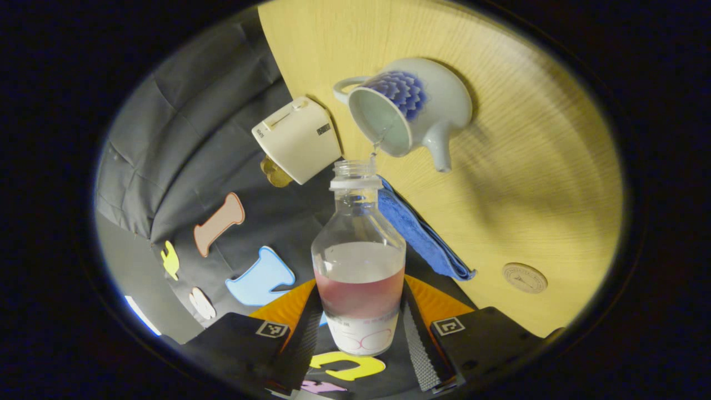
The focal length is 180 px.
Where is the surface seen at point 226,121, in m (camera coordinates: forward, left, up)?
(0.504, 0.525, 0.374)

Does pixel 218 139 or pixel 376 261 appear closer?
pixel 376 261

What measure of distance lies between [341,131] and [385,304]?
0.404 m

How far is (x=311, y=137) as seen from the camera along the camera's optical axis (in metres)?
0.363

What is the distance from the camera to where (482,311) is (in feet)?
0.195

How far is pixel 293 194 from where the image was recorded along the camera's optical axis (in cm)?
54.6

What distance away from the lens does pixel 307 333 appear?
0.071m

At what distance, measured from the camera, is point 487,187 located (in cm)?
16.4

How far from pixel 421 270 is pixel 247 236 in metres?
0.599

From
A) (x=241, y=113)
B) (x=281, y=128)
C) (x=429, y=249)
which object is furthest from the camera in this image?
(x=241, y=113)

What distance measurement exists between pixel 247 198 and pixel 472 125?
0.651 meters

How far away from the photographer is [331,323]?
104 mm

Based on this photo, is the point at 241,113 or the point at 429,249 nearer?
the point at 429,249

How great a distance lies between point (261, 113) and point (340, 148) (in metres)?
0.432

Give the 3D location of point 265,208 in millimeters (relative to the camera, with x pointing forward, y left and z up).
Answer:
(537, 299, -23)

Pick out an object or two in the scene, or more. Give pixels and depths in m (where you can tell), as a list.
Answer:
- white toaster (297,139): 0.341 m
- wooden table (533,183)
- teapot (414,105): 0.085 m
- round coaster (525,278)
- water bottle (360,260)
- folded blue cloth (421,236): 0.420 m

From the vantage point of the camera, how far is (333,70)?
194mm

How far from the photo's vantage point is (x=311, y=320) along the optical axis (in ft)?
0.278
